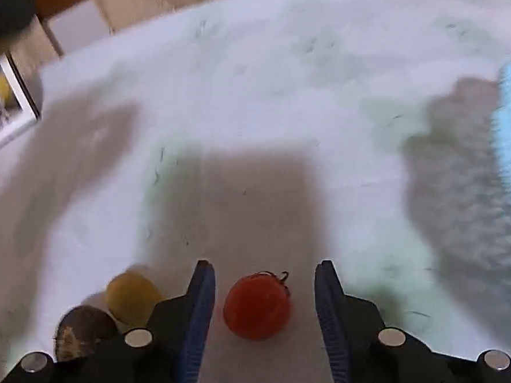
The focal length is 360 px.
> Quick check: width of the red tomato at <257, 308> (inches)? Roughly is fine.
1 in.
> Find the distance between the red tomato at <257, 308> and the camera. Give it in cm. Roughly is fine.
13 cm.
